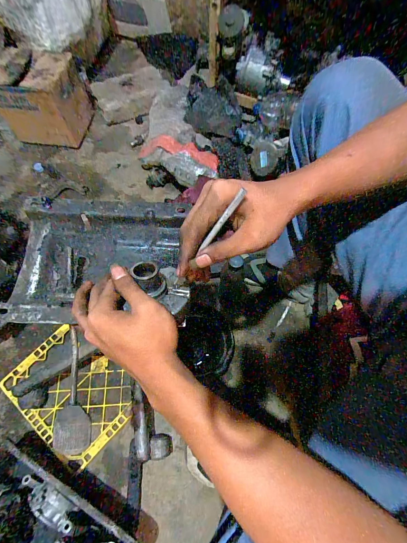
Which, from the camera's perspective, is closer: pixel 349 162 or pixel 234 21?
pixel 349 162

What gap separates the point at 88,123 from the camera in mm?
978

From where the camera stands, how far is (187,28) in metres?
1.194

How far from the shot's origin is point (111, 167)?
3.201 feet

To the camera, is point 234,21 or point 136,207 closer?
point 136,207

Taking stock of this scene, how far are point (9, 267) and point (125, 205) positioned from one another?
514mm

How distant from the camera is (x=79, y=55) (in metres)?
1.024

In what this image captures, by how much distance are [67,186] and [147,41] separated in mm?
774

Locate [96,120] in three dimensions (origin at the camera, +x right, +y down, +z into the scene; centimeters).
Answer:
(-38.6, -51.9, 99.2)

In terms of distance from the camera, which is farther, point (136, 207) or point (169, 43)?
point (169, 43)

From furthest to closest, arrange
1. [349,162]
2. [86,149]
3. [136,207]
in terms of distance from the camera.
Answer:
[86,149] → [136,207] → [349,162]

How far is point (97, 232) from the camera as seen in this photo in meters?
0.364

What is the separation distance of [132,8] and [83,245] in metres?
1.212

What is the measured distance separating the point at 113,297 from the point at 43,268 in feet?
0.481

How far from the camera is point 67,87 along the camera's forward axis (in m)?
0.912

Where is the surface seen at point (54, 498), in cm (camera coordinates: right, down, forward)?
(-29.8, 45.6, 42.7)

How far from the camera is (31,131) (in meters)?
0.948

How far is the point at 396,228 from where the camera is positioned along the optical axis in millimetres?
369

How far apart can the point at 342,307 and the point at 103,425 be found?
61.8 centimetres

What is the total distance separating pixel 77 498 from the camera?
1.420ft

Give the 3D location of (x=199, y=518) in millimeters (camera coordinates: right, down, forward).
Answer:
(-9, 579, 490)

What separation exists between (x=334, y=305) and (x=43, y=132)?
1078mm

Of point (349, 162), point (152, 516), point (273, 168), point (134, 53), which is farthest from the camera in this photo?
point (134, 53)
